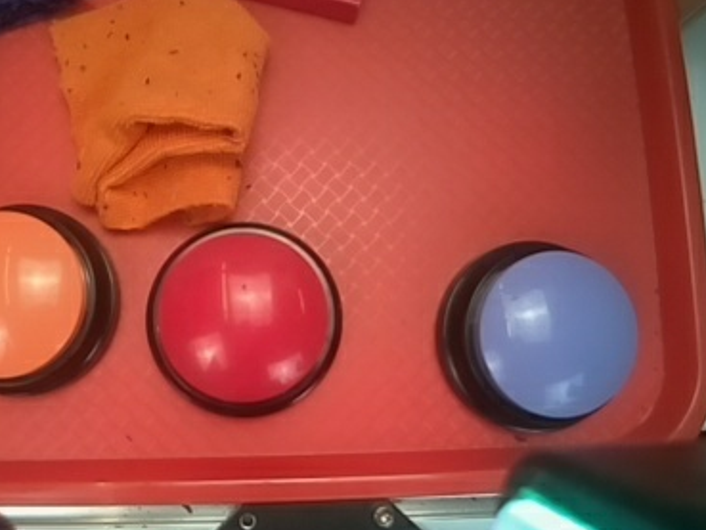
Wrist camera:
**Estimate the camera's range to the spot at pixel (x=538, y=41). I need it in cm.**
About 34.0 centimetres

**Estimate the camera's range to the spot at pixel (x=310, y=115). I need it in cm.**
About 31.6 centimetres

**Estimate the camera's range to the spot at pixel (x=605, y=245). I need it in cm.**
About 32.5 centimetres

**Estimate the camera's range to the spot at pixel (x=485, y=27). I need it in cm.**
About 33.7 centimetres

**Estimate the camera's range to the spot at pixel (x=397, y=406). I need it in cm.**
About 29.5 centimetres

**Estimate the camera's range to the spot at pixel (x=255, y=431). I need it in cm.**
About 28.2 centimetres

